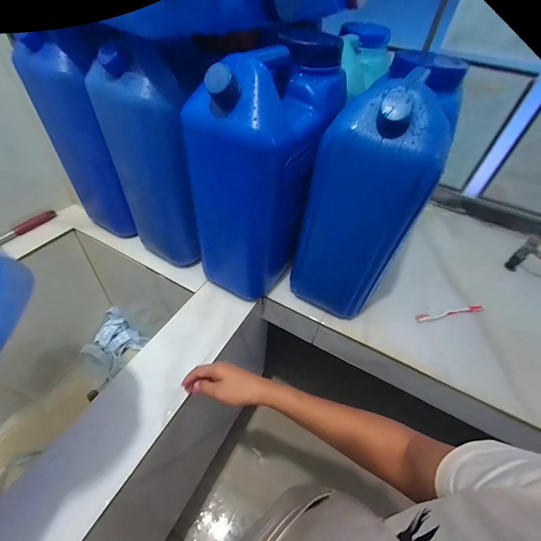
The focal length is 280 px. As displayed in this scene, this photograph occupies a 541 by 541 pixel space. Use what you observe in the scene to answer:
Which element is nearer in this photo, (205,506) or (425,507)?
(425,507)

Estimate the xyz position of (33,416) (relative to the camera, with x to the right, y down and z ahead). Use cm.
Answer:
(-66.8, 41.2, 79.2)

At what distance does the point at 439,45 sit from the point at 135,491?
1353 mm

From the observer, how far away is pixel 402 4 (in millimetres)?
598

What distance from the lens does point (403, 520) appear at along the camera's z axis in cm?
25.5

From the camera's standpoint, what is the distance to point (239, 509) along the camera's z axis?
1073 mm

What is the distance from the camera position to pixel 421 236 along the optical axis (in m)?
0.720

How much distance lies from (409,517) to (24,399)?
3.212 ft

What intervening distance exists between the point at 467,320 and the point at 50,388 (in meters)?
1.142

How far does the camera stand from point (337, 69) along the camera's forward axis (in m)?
0.485

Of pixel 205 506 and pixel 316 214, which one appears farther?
pixel 205 506

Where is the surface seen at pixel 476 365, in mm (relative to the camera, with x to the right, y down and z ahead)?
(444, 205, 604)

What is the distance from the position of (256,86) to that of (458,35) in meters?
0.583

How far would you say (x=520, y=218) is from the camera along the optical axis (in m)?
0.907

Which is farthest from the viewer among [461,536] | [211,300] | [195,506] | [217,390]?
[195,506]

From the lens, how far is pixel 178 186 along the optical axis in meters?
0.493

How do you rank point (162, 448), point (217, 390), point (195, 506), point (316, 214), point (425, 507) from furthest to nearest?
1. point (195, 506)
2. point (162, 448)
3. point (316, 214)
4. point (217, 390)
5. point (425, 507)

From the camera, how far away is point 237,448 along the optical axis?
114.3 centimetres

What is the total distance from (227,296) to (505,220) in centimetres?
96.2

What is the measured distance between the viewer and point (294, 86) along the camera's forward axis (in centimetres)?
45.5

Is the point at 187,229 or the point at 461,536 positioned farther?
the point at 187,229

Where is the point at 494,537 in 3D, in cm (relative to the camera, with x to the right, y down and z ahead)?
(15.0, 17.8, 18.8)

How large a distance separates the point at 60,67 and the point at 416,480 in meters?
0.782
